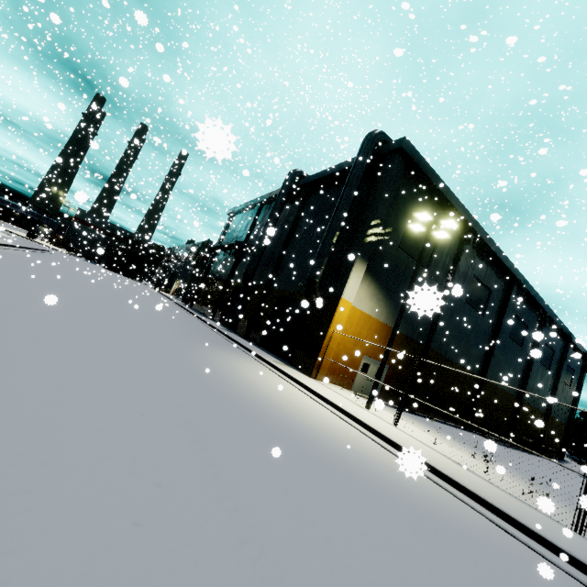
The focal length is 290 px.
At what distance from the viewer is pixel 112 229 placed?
3054 inches

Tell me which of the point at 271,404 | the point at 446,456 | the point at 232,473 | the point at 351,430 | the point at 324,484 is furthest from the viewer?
the point at 446,456

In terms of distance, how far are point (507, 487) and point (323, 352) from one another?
9568 millimetres

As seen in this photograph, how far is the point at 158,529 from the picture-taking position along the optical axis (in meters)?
2.70

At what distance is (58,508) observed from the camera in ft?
8.19

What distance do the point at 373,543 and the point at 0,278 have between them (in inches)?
556

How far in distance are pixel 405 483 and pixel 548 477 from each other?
1782 cm

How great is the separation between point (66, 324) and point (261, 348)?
51.4ft

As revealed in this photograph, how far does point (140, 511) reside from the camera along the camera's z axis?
111 inches

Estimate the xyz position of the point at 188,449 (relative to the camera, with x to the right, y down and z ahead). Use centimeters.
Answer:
(-154, 229, 430)

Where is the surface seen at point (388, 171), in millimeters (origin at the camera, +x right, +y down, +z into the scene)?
(6009, -7751, 18578)

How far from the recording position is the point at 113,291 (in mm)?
22641

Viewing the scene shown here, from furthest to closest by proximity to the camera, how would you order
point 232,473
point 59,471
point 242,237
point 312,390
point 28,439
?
point 242,237 > point 312,390 > point 232,473 > point 28,439 > point 59,471

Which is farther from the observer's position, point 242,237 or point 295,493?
point 242,237

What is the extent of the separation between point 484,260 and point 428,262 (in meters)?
8.16

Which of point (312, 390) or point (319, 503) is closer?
point (319, 503)

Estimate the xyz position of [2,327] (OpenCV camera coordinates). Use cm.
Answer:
(-598, 71, 603)

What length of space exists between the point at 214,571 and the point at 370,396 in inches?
485

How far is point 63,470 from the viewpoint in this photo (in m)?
2.94

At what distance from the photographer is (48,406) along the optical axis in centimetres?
392

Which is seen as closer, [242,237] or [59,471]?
[59,471]

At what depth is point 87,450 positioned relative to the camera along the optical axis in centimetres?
337

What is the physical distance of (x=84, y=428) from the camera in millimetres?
3754
